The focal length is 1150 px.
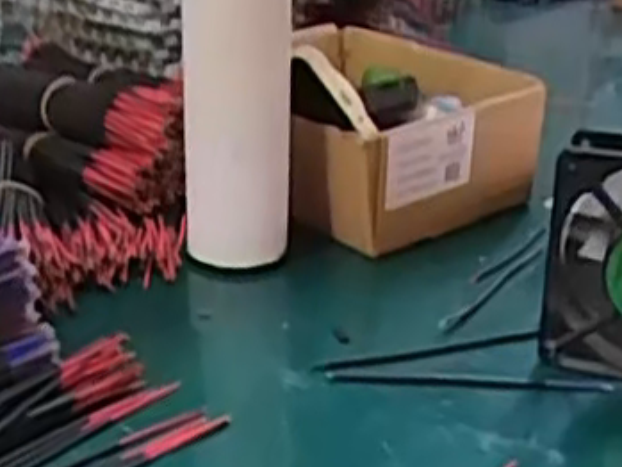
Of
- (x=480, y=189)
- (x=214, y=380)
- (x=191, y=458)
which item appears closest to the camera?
(x=191, y=458)

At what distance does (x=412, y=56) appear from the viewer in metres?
0.847

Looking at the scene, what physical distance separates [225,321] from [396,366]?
110 millimetres

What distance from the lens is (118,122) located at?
74.6 centimetres

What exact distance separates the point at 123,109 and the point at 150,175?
0.050 m

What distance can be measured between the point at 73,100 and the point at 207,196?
0.450ft

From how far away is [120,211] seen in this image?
720 millimetres

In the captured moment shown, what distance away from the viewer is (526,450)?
0.536 meters

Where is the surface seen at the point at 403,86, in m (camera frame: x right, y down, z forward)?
(0.058, -0.092, 0.724)

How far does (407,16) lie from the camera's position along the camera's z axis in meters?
1.303

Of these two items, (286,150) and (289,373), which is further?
(286,150)

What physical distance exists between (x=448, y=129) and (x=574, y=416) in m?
0.215

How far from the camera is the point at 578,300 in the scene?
2.047ft

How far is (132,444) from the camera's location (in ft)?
1.712

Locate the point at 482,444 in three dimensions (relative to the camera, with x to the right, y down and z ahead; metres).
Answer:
(0.079, 0.098, 0.532)

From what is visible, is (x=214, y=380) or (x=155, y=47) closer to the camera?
(x=214, y=380)

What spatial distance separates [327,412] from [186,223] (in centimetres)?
20.6

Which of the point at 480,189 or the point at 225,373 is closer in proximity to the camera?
the point at 225,373

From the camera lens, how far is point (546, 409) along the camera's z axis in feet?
1.889

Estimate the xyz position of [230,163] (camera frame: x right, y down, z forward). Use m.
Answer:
(-0.048, -0.042, 0.685)

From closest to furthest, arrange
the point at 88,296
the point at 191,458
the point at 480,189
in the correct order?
the point at 191,458
the point at 88,296
the point at 480,189

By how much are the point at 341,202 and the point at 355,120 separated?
60mm

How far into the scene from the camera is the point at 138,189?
0.734 metres
